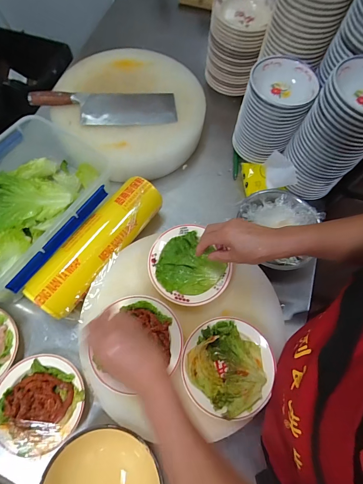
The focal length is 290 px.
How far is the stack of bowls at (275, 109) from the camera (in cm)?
70.4
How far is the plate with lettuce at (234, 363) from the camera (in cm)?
48.9
